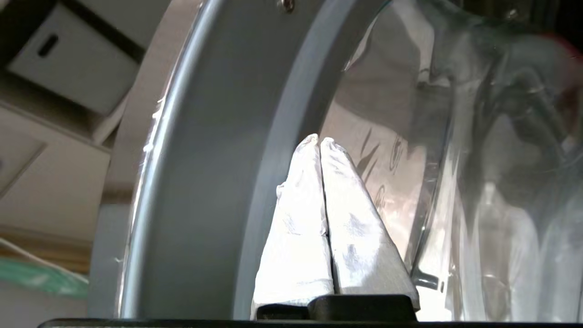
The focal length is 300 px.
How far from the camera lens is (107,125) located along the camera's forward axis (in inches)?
41.44

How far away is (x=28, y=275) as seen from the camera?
1039 mm

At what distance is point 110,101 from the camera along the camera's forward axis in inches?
40.72

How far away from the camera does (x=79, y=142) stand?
1019mm

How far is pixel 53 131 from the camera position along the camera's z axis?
0.96 metres

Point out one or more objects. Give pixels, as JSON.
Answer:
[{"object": "swung-open door", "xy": [218, 150]}]

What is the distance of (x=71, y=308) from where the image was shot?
1071 millimetres

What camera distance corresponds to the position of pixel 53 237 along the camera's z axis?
3.822 feet

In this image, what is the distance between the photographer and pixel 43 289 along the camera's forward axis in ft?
3.44
